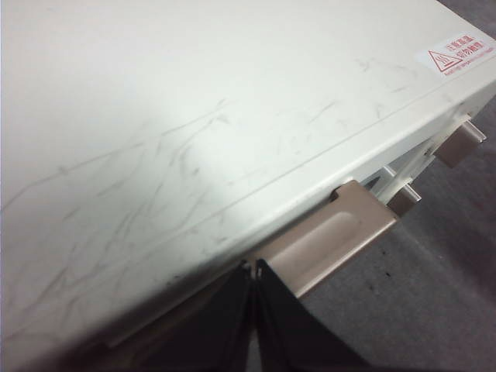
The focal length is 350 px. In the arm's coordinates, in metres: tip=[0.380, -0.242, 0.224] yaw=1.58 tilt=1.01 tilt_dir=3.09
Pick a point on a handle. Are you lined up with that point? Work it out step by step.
Handle: at (333, 241)
Going straight down, the gripper lands at: (253, 257)
Error right in the image ~ 0.033 m
Error up in the image ~ 0.010 m
Image right, in the arm's axes = (cos(yaw), sin(yaw)) = (cos(1.58), sin(1.58)) = (-0.009, 1.000)
Image up, in the arm's axes = (-sin(yaw), cos(yaw)) = (-1.000, -0.009)
Move = error right * image right + error up * image up = 0.033 * (-0.009, 1.000) + 0.010 * (-1.000, -0.009) = (-0.010, 0.033) m
Target = tip + move = (0.380, -0.242) + (-0.010, 0.033) = (0.370, -0.209) m
Distance to move = sqrt((-0.010)**2 + 0.033**2) = 0.034 m
Lined up (within 0.02 m)? 0.034 >= 0.02, so no
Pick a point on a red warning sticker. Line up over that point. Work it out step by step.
Red warning sticker: at (457, 54)
Going straight down, the gripper lands at: (253, 257)
Error right in the image ~ 0.118 m
Error up in the image ~ 0.126 m
Image right, in the arm's axes = (cos(yaw), sin(yaw)) = (cos(1.58), sin(1.58)) = (-0.009, 1.000)
Image up, in the arm's axes = (-sin(yaw), cos(yaw)) = (-1.000, -0.009)
Move = error right * image right + error up * image up = 0.118 * (-0.009, 1.000) + 0.126 * (-1.000, -0.009) = (-0.127, 0.117) m
Target = tip + move = (0.380, -0.242) + (-0.127, 0.117) = (0.253, -0.125) m
Distance to move = sqrt((-0.127)**2 + 0.117**2) = 0.173 m
Already lined up (within 0.02 m)? 0.173 >= 0.02, so no
